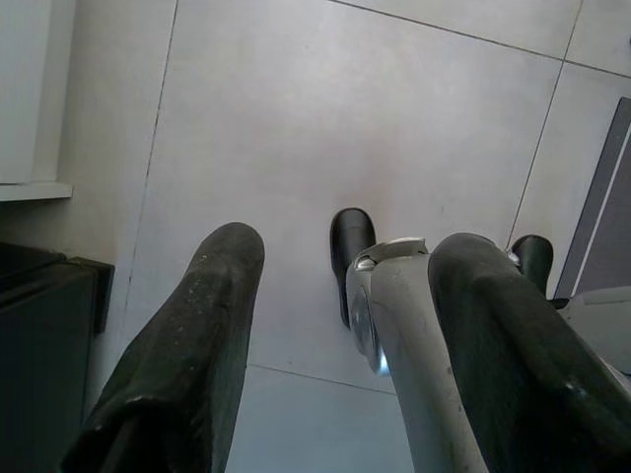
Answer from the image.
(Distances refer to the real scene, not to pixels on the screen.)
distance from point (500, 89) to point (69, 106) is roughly 65 cm
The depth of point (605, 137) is 62 cm.
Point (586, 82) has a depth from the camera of 61 cm.
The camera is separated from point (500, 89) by 61 cm.
